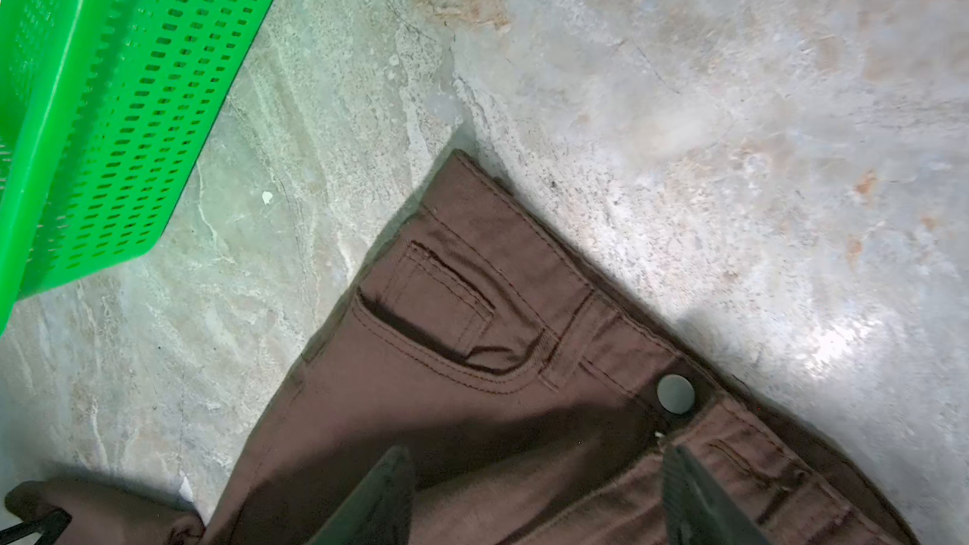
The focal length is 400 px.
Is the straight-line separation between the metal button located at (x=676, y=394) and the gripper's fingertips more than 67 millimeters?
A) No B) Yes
B
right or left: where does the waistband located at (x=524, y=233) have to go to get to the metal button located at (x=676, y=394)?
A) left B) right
B
